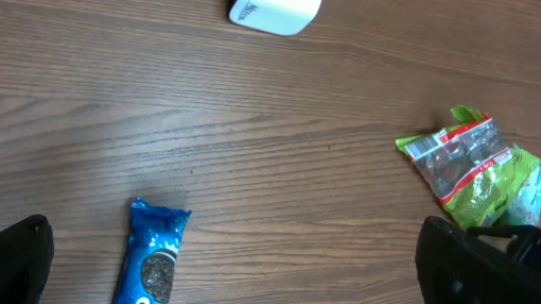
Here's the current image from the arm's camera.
Moving forward 30 centimetres along where it's aimed, does the hand stay short of the packet at pixel <158, 222>?
=> no
Is the printed code at pixel <424, 145> inside 90 centimetres of the manipulator's finger tips?
=> yes
How far left or right of the fingertips is the packet at pixel <158, 222>? Answer in cm. Digits only. Positive means left.
=> +6.3
